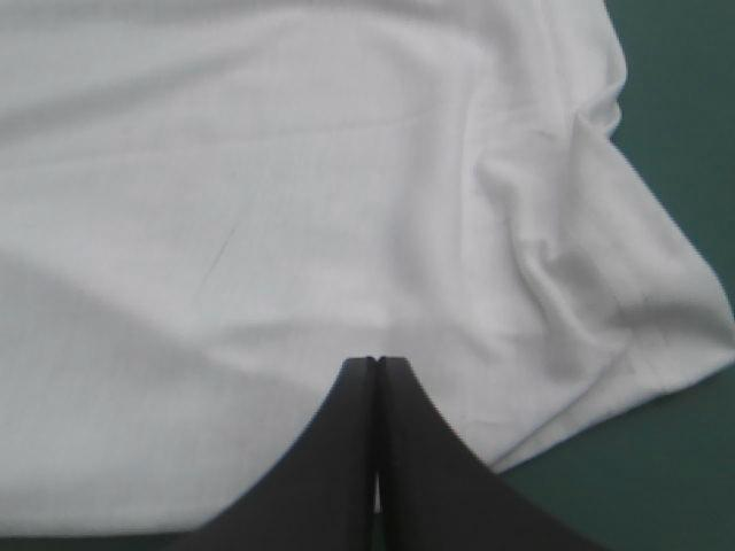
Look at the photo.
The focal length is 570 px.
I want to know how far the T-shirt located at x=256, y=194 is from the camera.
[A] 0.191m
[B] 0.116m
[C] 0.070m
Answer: A
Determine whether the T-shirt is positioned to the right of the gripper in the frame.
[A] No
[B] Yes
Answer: A
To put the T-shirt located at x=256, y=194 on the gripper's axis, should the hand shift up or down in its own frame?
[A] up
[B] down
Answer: A
